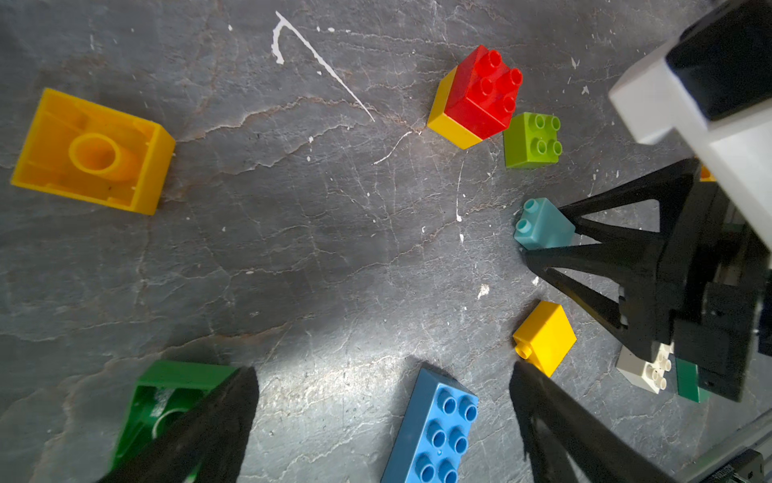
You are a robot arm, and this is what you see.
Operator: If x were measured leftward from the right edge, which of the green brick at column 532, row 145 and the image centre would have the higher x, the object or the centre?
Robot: the centre
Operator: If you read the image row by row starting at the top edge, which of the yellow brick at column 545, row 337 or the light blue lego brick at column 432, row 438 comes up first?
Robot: the yellow brick
